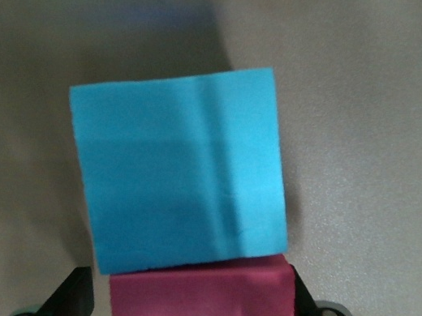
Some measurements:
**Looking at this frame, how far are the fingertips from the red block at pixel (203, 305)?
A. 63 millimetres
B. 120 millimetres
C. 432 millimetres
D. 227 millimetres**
A.

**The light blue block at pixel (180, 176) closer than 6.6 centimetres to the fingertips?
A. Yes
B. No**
B.

